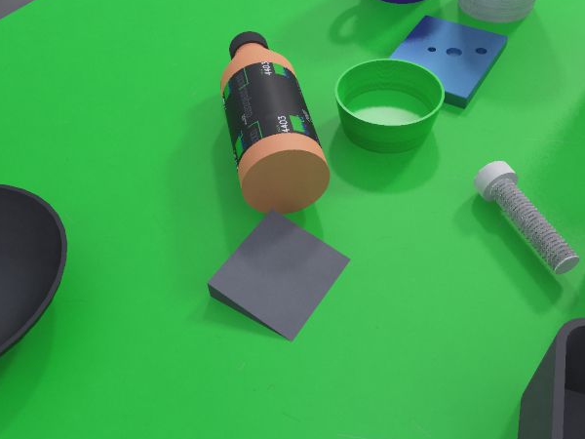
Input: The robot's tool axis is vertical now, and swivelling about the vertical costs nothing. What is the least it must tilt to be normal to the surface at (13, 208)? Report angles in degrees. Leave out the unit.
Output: 52
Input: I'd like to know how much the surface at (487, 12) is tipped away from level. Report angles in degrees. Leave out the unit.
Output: 85
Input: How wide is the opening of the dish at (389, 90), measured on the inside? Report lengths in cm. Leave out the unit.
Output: 7
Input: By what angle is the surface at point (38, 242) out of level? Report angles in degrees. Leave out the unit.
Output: 39
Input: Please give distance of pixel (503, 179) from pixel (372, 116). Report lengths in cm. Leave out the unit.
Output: 11
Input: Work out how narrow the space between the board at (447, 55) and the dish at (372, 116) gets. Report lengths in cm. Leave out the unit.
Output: 1
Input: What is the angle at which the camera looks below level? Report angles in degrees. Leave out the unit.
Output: 49
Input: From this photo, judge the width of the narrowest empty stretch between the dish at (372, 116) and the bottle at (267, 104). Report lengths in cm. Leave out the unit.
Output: 2
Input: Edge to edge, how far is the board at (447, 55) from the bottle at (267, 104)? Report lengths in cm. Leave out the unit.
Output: 7
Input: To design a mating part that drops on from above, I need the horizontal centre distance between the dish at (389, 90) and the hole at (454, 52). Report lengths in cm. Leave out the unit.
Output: 10
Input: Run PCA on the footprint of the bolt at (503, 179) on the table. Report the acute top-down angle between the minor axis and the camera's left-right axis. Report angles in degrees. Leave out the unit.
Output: 18
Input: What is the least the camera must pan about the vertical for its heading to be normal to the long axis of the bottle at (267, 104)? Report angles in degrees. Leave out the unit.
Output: 78
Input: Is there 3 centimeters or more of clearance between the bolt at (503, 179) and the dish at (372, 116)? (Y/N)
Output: Y
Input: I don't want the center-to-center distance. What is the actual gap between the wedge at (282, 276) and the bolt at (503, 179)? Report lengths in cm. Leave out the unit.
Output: 9
